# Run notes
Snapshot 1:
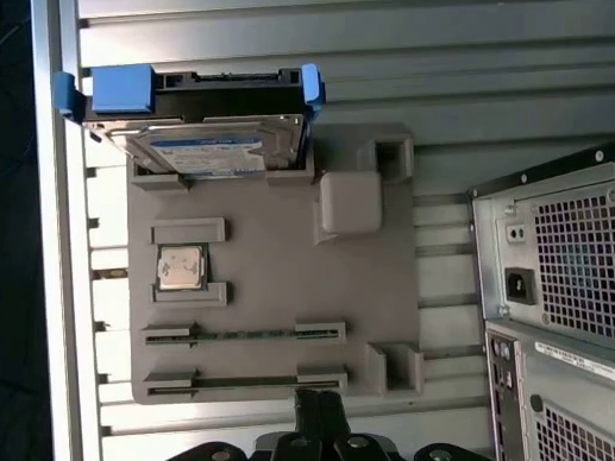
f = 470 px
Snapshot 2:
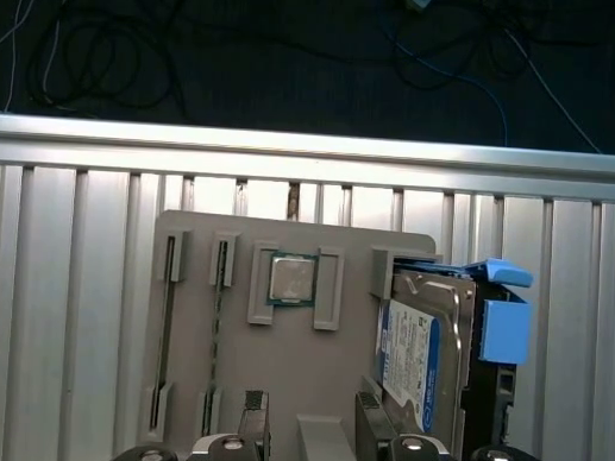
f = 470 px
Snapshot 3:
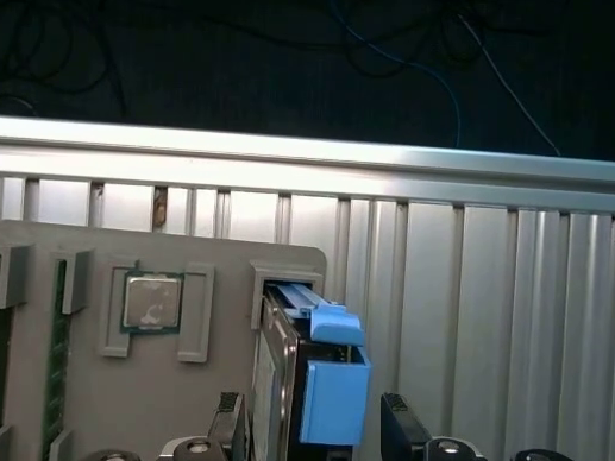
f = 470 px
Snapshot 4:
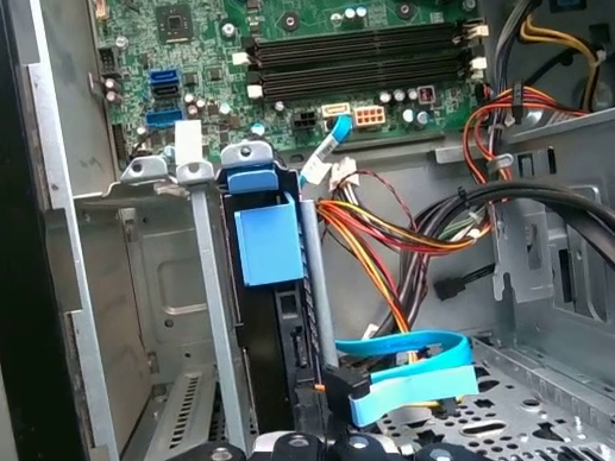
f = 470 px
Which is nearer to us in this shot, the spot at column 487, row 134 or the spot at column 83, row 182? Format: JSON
{"value": "spot at column 83, row 182"}
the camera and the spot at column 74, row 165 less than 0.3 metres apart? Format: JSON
{"value": true}
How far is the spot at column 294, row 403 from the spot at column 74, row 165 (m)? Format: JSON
{"value_m": 0.147}
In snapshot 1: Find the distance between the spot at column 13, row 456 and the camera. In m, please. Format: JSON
{"value_m": 1.129}
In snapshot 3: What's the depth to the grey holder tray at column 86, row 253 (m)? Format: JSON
{"value_m": 0.276}
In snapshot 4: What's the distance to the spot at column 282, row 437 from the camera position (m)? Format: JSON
{"value_m": 0.115}
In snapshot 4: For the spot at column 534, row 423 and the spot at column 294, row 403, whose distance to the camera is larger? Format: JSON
{"value": "spot at column 534, row 423"}
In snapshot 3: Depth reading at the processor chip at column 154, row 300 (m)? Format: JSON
{"value_m": 0.281}
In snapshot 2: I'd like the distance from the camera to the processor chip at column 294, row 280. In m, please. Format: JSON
{"value_m": 0.339}
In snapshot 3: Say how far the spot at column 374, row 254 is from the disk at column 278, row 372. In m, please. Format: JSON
{"value_m": 0.159}
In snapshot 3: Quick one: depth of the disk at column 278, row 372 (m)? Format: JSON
{"value_m": 0.173}
